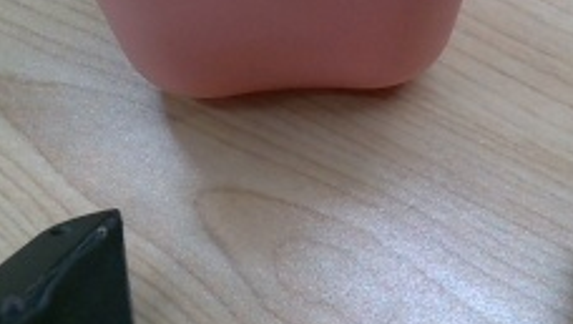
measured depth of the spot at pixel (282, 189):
11 cm
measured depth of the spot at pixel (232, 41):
10 cm
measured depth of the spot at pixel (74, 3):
14 cm
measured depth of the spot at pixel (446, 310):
10 cm
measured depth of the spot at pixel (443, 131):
11 cm
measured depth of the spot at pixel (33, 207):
11 cm
